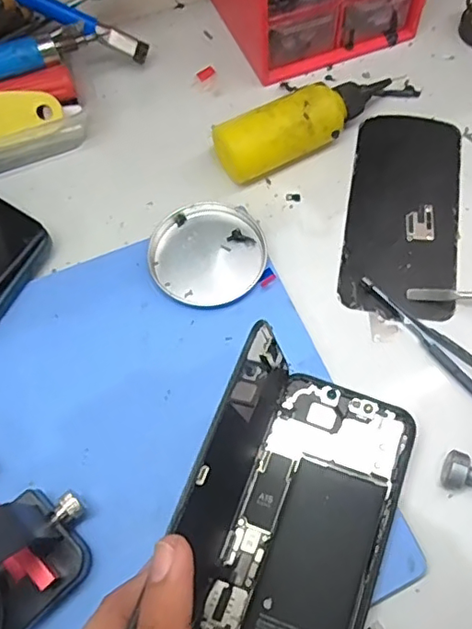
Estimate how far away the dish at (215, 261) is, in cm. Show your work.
Opposite edges: (147, 254), (268, 254)
Real size ~ 6.9 cm
Apparent size = 268 - 147 = 121 px
Focal length ~ 550 px
Distance = focal length * real size / apparent size = 550 * 6.9 / 121 = 31.4 cm
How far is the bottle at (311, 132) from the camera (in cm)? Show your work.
Opposite edges: (224, 170), (413, 86)
Real size ~ 13.1 cm
Apparent size = sqrt((413 - 224)**2 + (170 - 86)**2) = 207 px
Distance = focal length * real size / apparent size = 550 * 13.1 / 207 = 34.8 cm
